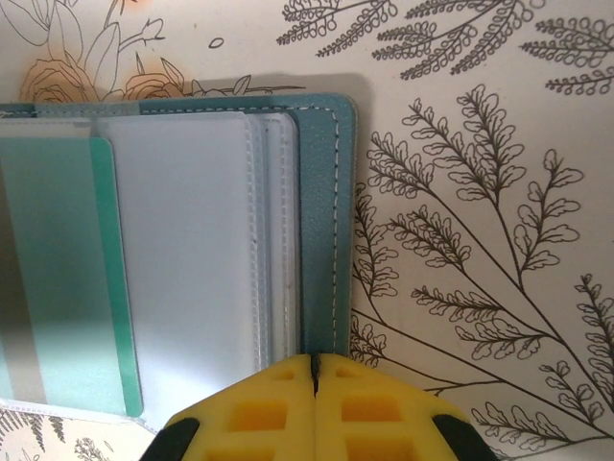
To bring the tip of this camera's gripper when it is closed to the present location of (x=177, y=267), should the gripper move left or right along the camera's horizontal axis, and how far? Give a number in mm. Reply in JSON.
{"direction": "left", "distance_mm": 34}

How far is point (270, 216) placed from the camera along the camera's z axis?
8.3cm

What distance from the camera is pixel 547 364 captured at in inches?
2.92

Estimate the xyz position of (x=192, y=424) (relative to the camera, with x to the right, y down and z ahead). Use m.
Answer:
(-0.020, 0.032, 0.062)

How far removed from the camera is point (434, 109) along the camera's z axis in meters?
0.073

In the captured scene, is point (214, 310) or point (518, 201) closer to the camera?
point (518, 201)

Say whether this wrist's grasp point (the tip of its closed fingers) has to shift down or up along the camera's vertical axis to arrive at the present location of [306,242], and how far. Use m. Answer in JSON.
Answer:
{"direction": "up", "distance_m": 0.033}

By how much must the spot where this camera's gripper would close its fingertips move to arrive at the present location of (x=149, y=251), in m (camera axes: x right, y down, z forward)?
(-0.042, -0.030, 0.003)

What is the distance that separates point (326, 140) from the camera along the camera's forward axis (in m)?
0.078

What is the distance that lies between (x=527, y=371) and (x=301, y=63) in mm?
80

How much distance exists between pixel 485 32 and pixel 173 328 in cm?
9.7

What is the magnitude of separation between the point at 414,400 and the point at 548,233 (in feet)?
0.130

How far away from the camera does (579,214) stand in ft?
0.219

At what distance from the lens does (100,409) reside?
0.117 meters

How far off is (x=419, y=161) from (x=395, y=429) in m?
0.049

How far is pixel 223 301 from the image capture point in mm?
91

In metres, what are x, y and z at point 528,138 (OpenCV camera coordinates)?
(0.040, -0.017, 0.068)

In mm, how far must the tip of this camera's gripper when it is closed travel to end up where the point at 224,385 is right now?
25

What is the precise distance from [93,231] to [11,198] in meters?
0.027

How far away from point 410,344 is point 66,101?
0.121 m

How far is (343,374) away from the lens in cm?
8.0

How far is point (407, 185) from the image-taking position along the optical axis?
0.078 metres

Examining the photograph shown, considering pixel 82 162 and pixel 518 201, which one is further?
pixel 82 162

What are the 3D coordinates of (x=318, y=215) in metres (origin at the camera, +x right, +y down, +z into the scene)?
(0.002, -0.003, 0.082)
